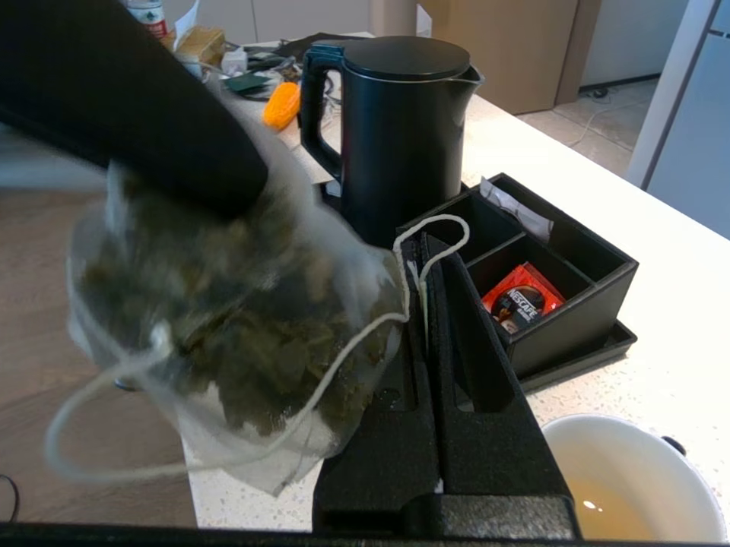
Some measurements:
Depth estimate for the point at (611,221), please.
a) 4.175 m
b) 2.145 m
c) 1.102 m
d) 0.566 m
d
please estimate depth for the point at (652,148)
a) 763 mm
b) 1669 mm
b
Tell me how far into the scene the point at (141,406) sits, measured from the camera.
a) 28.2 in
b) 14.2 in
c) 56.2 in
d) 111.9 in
c
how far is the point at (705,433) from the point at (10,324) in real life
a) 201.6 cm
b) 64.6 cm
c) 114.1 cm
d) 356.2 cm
a
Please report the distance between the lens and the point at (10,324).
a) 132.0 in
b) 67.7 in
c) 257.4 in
b
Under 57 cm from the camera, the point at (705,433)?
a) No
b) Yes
b
